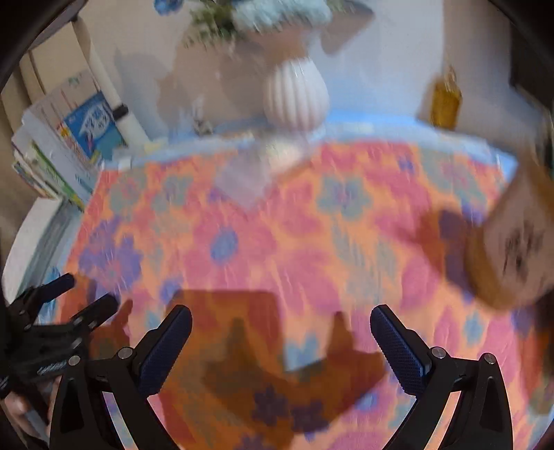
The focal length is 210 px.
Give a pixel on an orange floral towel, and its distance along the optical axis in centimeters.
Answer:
[294,242], 18.6 centimeters

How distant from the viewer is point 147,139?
0.358 metres

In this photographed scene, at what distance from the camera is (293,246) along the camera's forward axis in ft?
0.604

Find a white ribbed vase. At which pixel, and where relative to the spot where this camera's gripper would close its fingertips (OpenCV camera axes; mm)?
[294, 97], offset (17, -215, 84)

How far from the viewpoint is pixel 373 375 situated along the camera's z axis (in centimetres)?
11.8

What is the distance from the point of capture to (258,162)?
0.202 meters

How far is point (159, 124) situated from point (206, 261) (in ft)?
1.330

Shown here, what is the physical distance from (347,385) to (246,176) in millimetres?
207

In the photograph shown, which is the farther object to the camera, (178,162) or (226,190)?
(178,162)

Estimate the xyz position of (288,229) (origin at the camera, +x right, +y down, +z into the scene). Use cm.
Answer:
(0.8, -1.4, 19.4)

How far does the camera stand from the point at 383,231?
0.175 metres

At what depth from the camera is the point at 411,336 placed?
0.240 feet

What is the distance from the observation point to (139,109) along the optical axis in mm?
336

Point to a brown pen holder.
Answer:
(512, 249)

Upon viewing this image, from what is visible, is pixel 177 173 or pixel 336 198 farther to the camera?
pixel 177 173

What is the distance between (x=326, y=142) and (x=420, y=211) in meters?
0.150

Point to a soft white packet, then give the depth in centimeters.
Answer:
(263, 166), 20.0 centimeters

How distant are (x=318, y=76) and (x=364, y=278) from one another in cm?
24.7

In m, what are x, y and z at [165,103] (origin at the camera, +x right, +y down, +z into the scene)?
(-0.242, -0.301, 0.331)

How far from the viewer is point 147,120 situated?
1.197 ft

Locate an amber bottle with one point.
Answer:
(445, 100)

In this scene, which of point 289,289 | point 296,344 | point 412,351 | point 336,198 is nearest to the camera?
point 412,351
